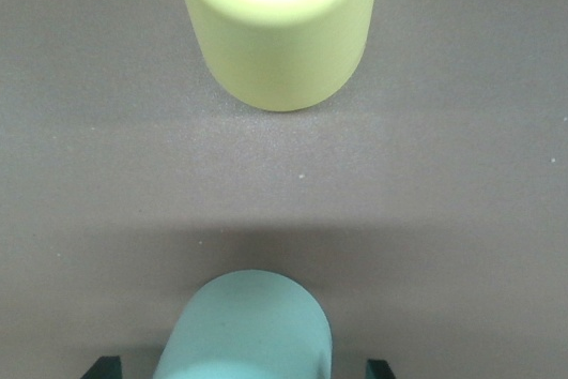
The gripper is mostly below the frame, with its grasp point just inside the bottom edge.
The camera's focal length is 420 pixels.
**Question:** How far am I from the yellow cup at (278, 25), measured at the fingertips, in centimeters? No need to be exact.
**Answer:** 12 cm.

